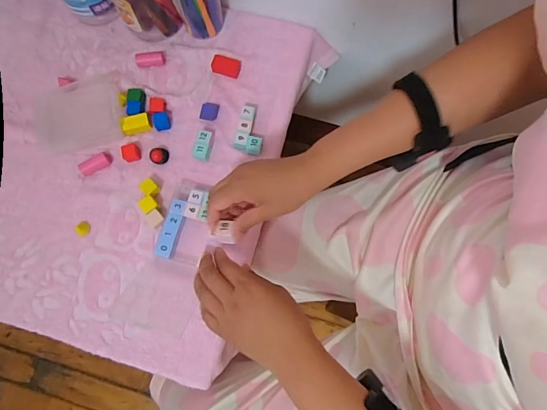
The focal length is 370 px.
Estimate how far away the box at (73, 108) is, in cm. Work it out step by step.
Edge pixels: (34, 112), (123, 112)
Real size ≈ 13.7 cm
Size in pixels = 123 - 34 = 89 px
Depth = focal length * real size / size in pixels = 370 * 13.7 / 89 = 57.0 cm
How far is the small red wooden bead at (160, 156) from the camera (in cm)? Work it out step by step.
Edge pixels: (149, 156), (169, 156)
Real size ≈ 3.0 cm
Size in pixels = 169 - 149 = 20 px
Depth = focal length * real size / size in pixels = 370 * 3.0 / 20 = 55.5 cm
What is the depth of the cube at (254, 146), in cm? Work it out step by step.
Edge pixels: (256, 135), (252, 155)
Real size ≈ 3.0 cm
Size in pixels = sqrt((256 - 252)^2 + (155 - 135)^2) = 20 px
Depth = focal length * real size / size in pixels = 370 * 3.0 / 20 = 55.5 cm
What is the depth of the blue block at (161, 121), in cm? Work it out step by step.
Edge pixels: (161, 111), (161, 131)
Real size ≈ 3.0 cm
Size in pixels = 131 - 111 = 20 px
Depth = focal length * real size / size in pixels = 370 * 3.0 / 20 = 55.5 cm
